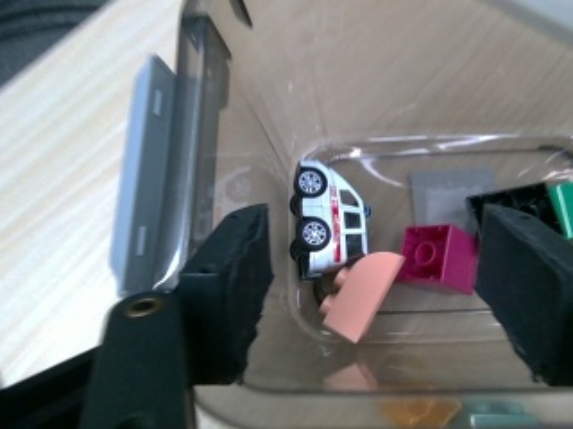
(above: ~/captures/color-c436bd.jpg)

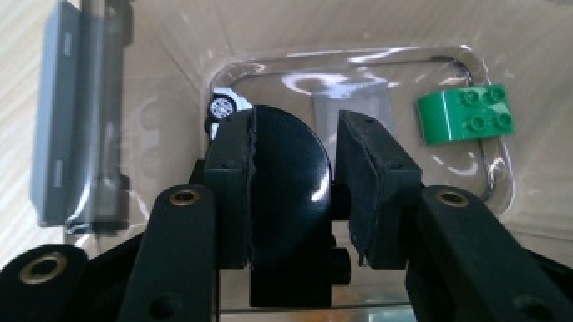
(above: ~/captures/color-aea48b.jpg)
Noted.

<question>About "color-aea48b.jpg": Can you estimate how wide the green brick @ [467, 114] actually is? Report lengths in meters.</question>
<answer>0.031 metres</answer>
